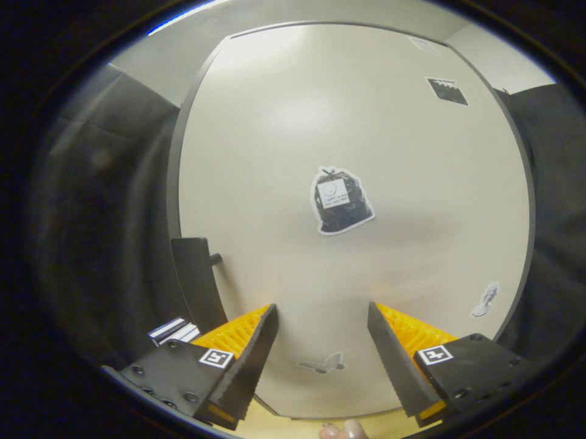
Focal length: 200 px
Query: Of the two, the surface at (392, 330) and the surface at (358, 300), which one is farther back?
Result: surface at (358, 300)
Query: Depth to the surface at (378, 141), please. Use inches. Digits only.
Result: 5
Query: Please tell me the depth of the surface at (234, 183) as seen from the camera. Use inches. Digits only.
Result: 5
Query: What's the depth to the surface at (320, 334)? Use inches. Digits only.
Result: 5
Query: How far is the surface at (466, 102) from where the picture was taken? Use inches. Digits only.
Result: 4
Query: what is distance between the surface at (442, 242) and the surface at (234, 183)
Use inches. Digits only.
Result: 6
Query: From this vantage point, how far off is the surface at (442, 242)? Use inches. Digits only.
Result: 4
